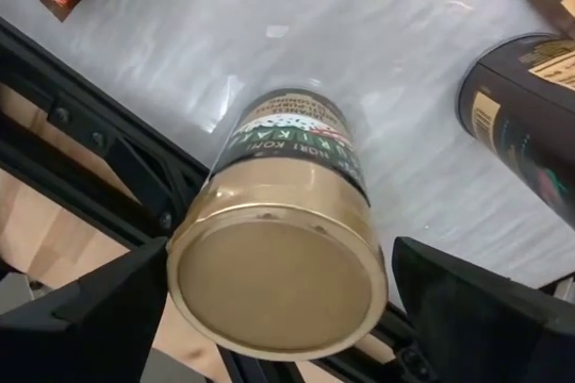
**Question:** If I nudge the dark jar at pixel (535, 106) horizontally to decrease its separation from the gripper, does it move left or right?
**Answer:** left

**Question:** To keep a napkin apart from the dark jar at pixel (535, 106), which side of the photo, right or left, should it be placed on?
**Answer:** left

